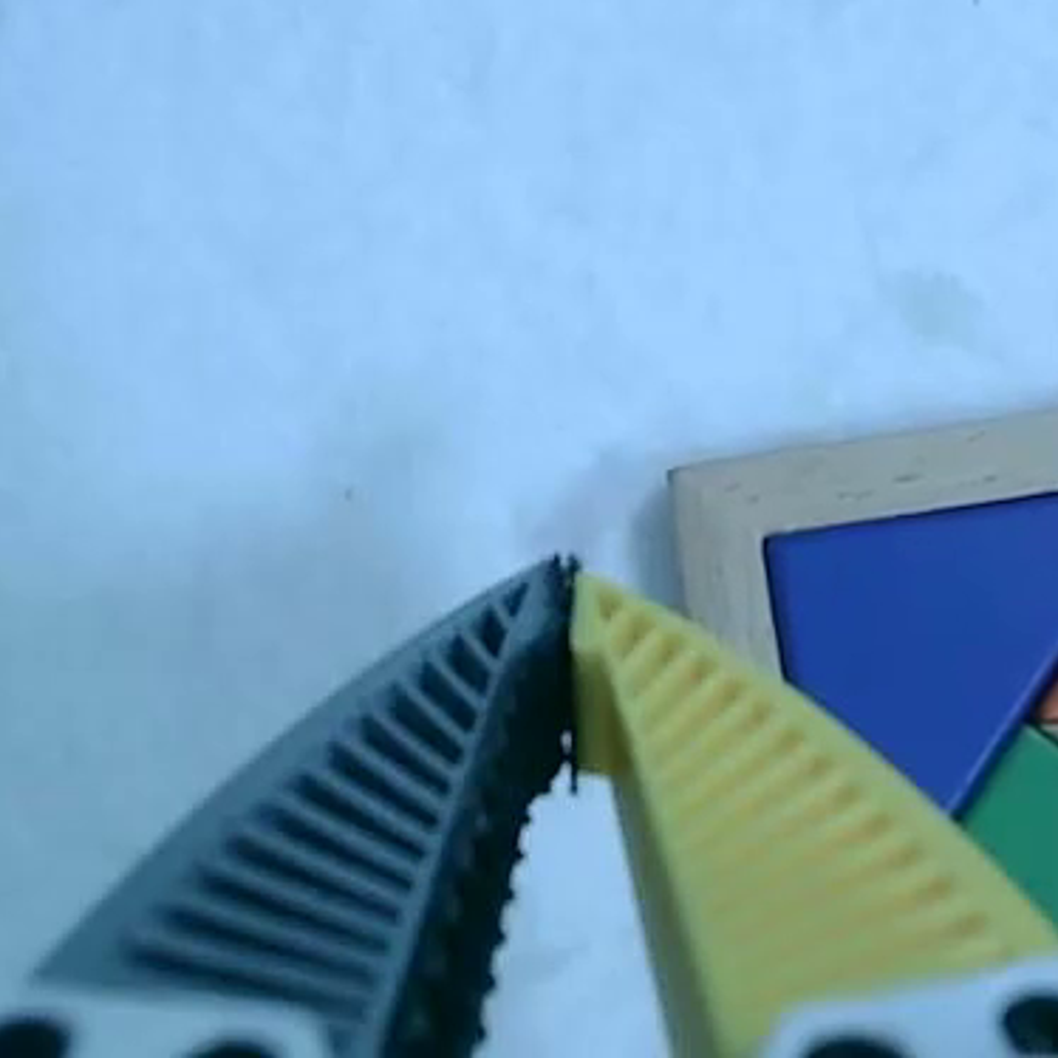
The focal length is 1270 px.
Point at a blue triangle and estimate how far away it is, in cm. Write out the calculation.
Location: (923, 626)
Edges: (968, 506), (1003, 744)
Size in the image = √((1003 - 968)² + (744 - 506)²) = 241 px
True size ≈ 2.6 cm
Distance = focal length · true size / size in the image = 1270 · 2.6 / 241 = 13.7 cm
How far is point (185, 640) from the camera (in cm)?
15.5
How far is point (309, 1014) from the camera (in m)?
0.07
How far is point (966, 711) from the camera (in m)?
0.14
